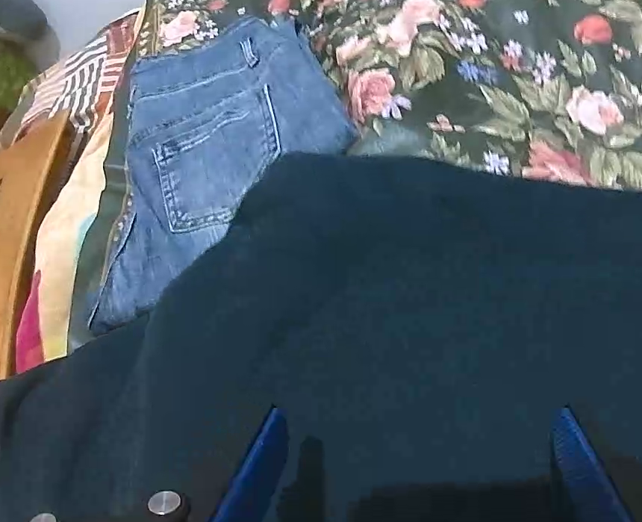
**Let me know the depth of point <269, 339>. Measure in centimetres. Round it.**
17

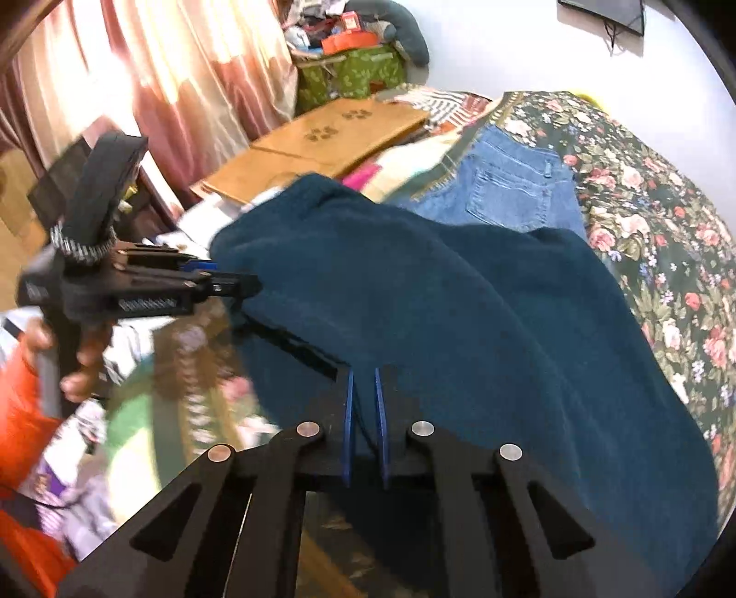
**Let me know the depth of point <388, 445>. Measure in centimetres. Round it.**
7

